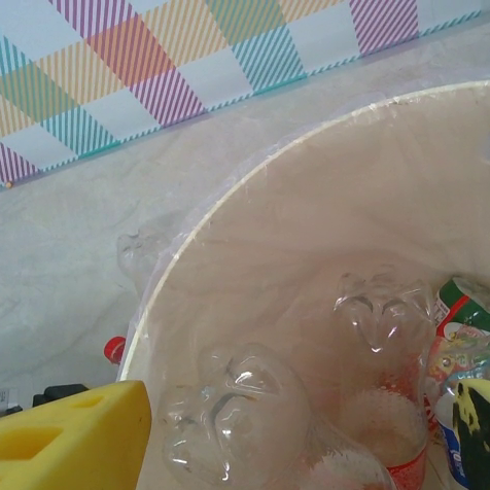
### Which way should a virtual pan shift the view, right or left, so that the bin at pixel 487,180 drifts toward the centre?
Right

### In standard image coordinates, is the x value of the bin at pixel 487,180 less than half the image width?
No

